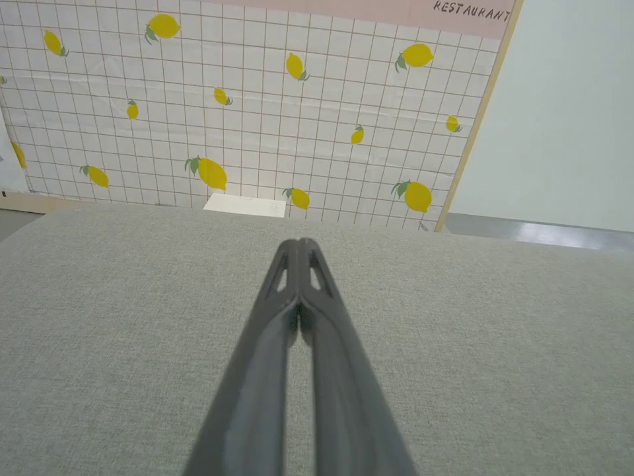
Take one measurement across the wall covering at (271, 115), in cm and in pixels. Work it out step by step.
True size ≈ 126.6 cm
Opposite edges: (4, 115), (475, 115)
Size in the image = 475 - 4 = 471 px
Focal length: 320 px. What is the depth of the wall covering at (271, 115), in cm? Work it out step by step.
Depth = focal length × true size / size in the image = 320 × 126.6 / 471 = 86.0 cm
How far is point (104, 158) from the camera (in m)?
0.922
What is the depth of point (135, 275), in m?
0.303
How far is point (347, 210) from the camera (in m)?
0.964
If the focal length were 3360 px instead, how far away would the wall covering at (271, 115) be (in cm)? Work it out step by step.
Depth = focal length × true size / size in the image = 3360 × 126.6 / 471 = 903.1 cm
